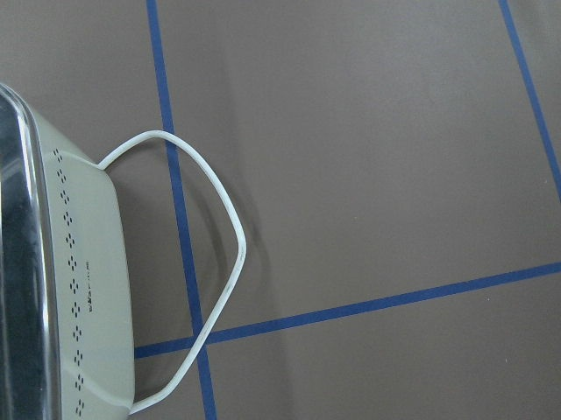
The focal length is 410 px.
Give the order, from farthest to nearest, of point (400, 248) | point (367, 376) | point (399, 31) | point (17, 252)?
point (399, 31), point (400, 248), point (367, 376), point (17, 252)

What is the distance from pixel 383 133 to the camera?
0.44m

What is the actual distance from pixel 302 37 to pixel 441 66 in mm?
160

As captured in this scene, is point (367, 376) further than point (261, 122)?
No

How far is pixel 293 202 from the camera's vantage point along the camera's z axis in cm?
41.6

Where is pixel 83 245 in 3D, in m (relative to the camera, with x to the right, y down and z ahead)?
(-0.129, 0.022, 0.266)

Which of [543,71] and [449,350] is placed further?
[543,71]

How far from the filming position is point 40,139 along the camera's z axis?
23.1 cm

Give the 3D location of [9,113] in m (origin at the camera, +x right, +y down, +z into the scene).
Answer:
(-0.148, -0.054, 0.222)

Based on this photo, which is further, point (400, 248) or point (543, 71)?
point (543, 71)

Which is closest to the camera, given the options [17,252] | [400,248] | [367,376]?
[17,252]

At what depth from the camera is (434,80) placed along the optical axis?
1.491 ft

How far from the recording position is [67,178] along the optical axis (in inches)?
10.31

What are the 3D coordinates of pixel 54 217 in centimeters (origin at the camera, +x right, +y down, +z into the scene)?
(-12.7, 0.3, 22.8)

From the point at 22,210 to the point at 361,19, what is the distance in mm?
400

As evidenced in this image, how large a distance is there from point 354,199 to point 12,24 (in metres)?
0.40

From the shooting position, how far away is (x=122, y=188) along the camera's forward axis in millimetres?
403

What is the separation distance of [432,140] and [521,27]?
0.19 m

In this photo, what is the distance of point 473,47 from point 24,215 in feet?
1.57

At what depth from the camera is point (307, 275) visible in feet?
1.33

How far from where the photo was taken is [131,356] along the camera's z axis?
0.35 metres

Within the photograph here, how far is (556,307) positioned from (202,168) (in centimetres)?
39.1

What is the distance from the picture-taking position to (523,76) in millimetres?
466
